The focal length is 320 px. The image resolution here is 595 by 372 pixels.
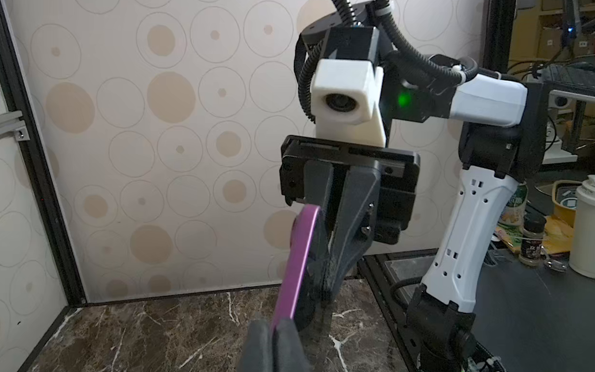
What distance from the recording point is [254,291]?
30.59 inches

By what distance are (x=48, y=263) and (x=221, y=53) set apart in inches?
24.08

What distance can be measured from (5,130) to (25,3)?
242 mm

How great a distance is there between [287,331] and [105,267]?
881 millimetres

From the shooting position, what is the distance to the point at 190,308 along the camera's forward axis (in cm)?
73.5

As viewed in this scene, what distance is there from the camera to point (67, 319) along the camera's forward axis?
0.715 m

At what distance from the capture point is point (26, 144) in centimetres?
64.6

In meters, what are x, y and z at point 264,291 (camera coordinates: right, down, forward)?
(-0.082, 0.225, 0.776)

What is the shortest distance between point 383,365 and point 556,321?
350mm

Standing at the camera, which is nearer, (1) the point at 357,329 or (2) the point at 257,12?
(2) the point at 257,12

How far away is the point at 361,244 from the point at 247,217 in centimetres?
58.2

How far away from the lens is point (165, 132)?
0.698m

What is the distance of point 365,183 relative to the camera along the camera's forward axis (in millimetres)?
219

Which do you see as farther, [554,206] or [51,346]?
[554,206]

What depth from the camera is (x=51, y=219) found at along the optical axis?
71.4 cm

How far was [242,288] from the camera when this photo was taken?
2.567ft

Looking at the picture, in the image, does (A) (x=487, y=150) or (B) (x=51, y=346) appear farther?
(B) (x=51, y=346)

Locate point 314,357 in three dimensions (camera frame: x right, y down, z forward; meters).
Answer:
(0.007, 0.075, 0.163)

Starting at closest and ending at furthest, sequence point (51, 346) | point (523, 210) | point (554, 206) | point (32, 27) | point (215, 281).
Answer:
1. point (32, 27)
2. point (51, 346)
3. point (215, 281)
4. point (523, 210)
5. point (554, 206)

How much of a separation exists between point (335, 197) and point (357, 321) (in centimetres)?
51.7

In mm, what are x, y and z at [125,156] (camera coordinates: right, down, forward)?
(-397, -63, 708)

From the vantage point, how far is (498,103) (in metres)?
0.427

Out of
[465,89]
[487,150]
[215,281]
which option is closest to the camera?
[465,89]
